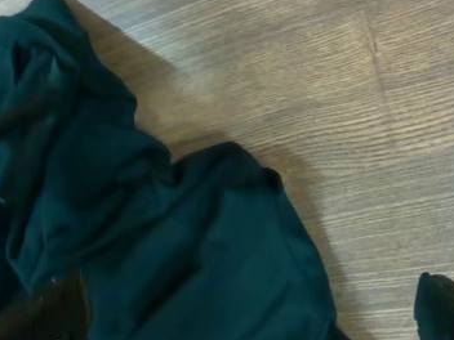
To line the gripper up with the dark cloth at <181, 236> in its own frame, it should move 58 mm to the left and 114 mm down.
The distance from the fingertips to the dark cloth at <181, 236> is 211 mm.
